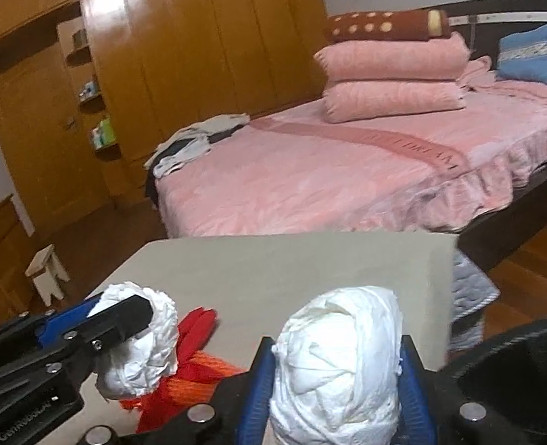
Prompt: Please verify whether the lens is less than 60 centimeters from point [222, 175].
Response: No

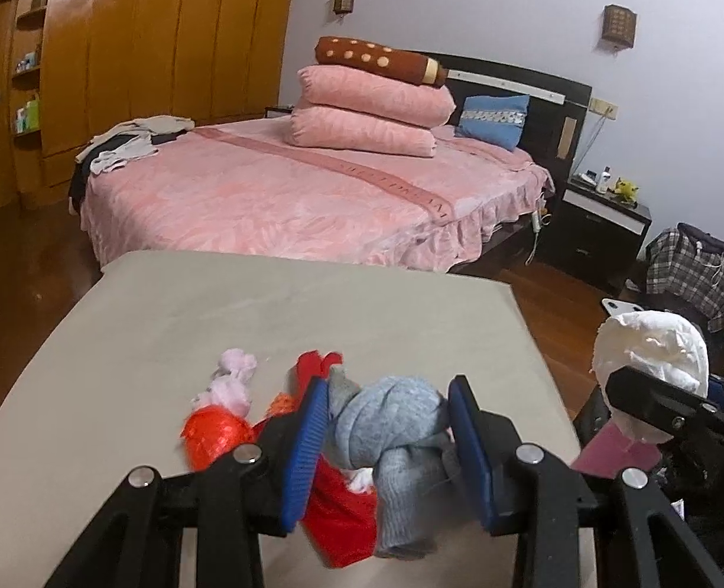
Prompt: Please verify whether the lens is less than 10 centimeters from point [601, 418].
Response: No

